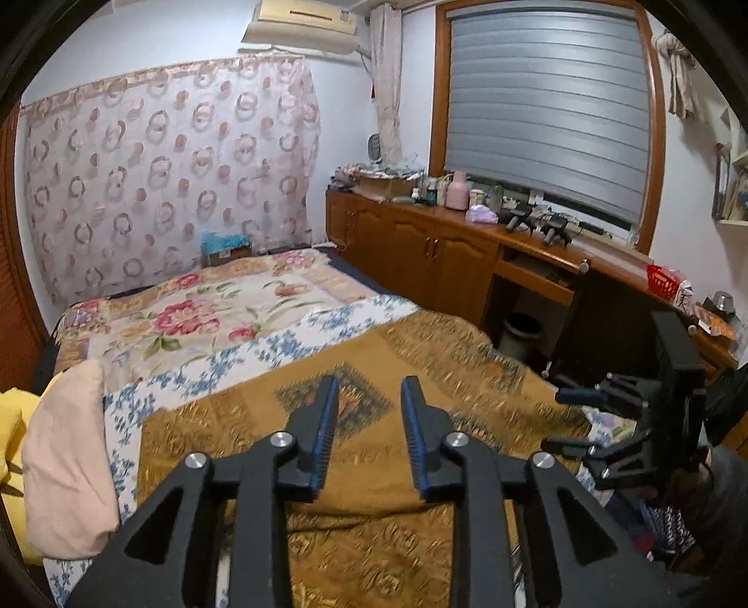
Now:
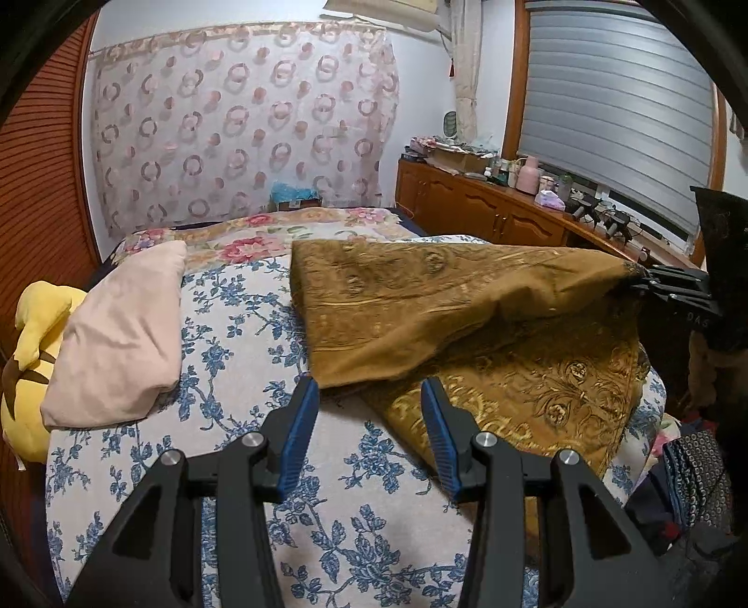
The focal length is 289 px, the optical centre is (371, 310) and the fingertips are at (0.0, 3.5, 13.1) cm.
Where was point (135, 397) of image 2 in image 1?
[92, 541]
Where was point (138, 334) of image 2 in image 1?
[77, 476]
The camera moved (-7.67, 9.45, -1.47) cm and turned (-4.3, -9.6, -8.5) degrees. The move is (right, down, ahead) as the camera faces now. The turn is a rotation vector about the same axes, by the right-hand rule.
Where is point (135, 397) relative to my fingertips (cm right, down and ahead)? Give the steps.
Match in image 1: (92, 541)
Lens distortion: too large to triangulate
Estimated depth ~ 16.9 cm
Right of the camera ~ -19.3 cm
Down from the camera ~ 7.1 cm
From the fingertips = (right, down, depth) - fingertips = (-19.3, 7.1, 16.9) - (0.0, 3.5, 13.1) = (-19.3, 3.6, 3.8) cm
Would the fingertips close on that exact spot? no
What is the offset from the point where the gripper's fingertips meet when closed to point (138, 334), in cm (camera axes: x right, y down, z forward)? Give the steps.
Match in image 1: (77, 476)
Lens distortion: too large to triangulate
Estimated depth ~ 21.6 cm
Right of the camera ~ -23.1 cm
Down from the camera ~ 2.3 cm
From the fingertips = (right, down, depth) - fingertips = (-23.1, 2.3, 21.6) - (0.0, 3.5, 13.1) = (-23.1, -1.2, 8.5) cm
Would the fingertips close on that exact spot? no
